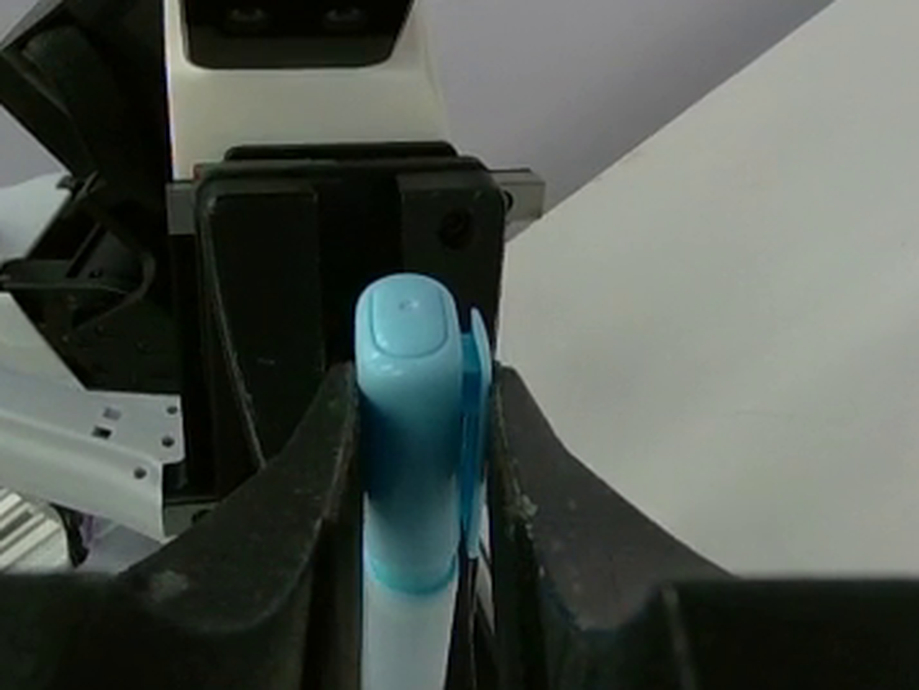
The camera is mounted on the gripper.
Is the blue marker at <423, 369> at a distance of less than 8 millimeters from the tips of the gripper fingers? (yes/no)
no

